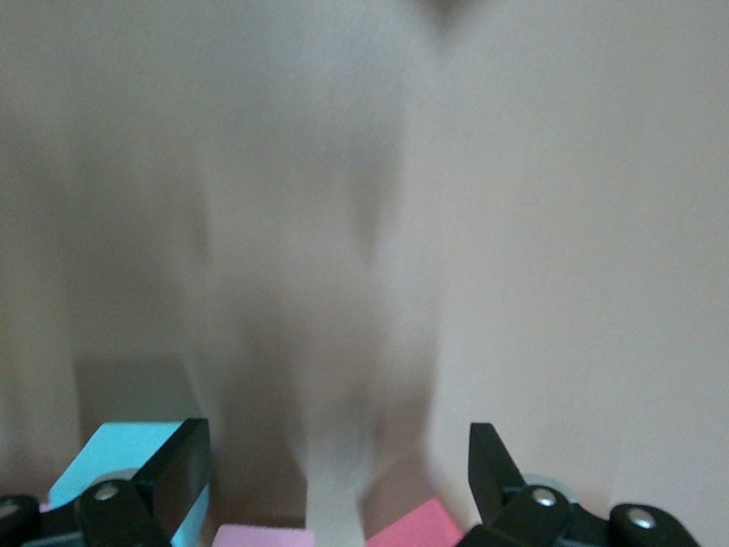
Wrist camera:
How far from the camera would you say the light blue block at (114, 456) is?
22.9 cm
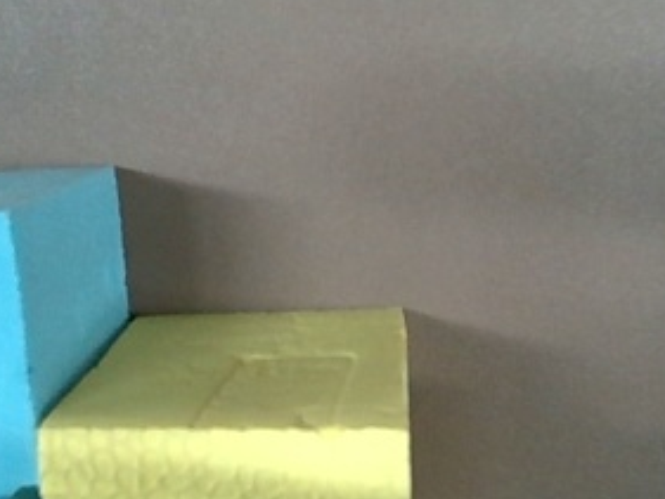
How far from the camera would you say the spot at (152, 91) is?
19.3 cm
